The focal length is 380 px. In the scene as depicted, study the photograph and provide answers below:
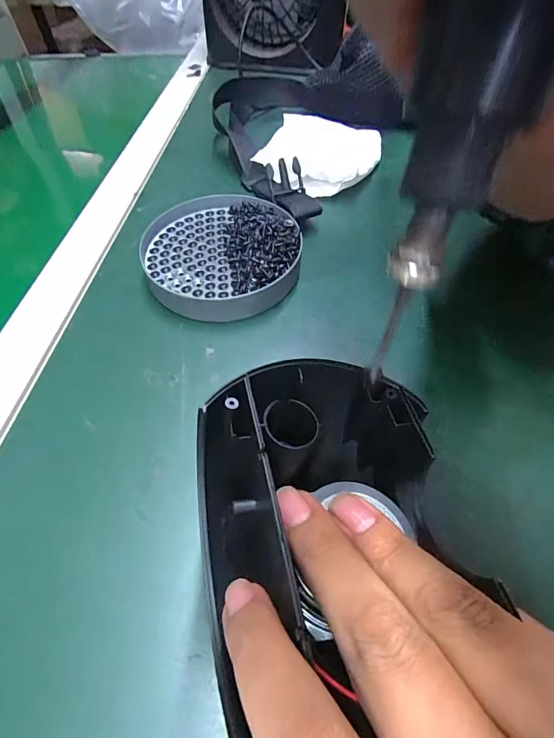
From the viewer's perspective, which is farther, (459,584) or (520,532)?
(520,532)

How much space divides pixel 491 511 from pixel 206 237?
9.84 inches

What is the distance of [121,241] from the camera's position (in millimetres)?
306

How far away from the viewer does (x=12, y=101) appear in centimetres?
70.1

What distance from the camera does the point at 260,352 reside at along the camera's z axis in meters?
0.248

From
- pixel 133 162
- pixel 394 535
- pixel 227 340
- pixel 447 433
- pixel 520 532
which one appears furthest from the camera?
pixel 133 162

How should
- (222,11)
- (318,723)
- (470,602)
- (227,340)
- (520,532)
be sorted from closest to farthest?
(318,723) → (470,602) → (520,532) → (227,340) → (222,11)

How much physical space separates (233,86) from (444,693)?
47.5cm

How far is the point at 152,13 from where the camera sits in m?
0.619

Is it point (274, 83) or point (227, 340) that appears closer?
point (227, 340)

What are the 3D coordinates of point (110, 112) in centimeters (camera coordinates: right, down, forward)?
(-36.7, -55.4, 82.7)

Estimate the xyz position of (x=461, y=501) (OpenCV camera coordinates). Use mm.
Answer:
(89, 66, 195)

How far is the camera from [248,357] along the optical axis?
0.244 m

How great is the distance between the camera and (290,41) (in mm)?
483

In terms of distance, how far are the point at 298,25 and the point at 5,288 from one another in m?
0.917

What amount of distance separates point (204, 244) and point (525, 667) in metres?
0.277

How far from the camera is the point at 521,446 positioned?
0.211 meters

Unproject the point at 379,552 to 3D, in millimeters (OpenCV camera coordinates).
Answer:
(31, 58, 120)

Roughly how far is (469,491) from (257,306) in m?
0.164

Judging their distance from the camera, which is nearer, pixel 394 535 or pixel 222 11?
pixel 394 535

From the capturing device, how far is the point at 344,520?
129 millimetres

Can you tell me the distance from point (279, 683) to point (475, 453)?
0.536 feet

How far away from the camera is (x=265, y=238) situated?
272mm
